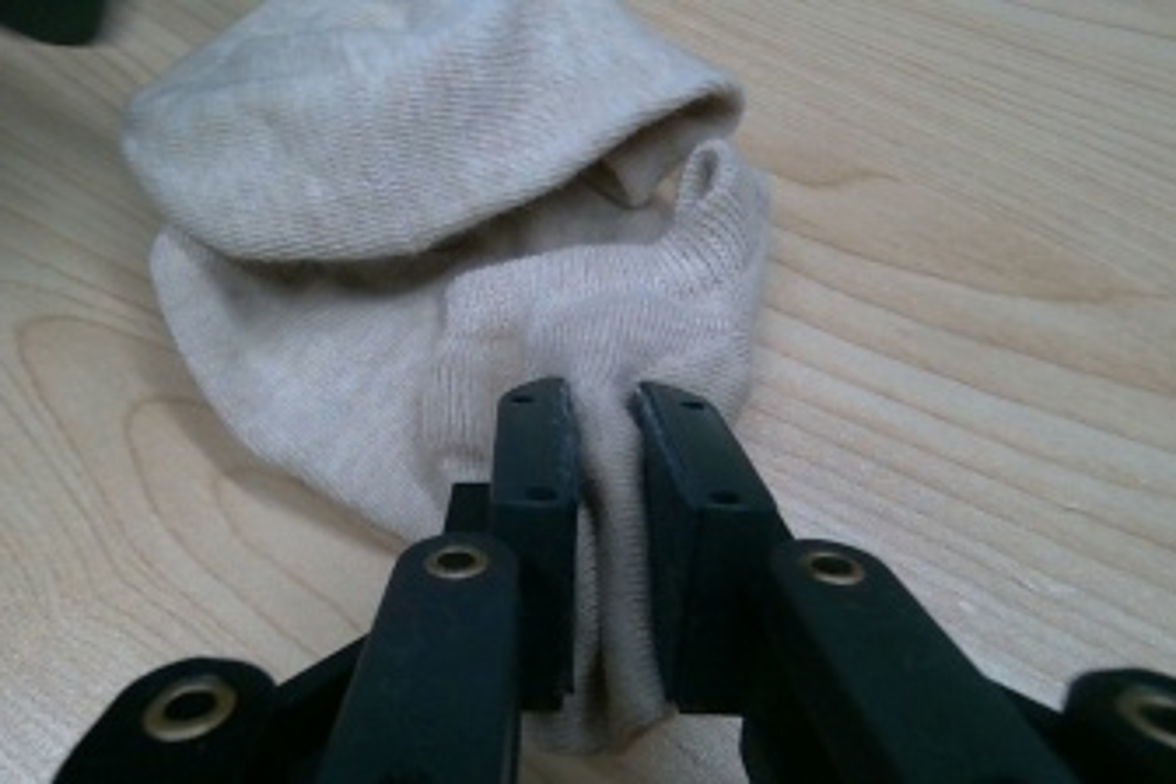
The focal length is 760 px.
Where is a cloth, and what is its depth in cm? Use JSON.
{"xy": [400, 155], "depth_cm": 10.4}
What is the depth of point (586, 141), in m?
0.106
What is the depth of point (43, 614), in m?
0.108
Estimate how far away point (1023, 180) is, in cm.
15.7
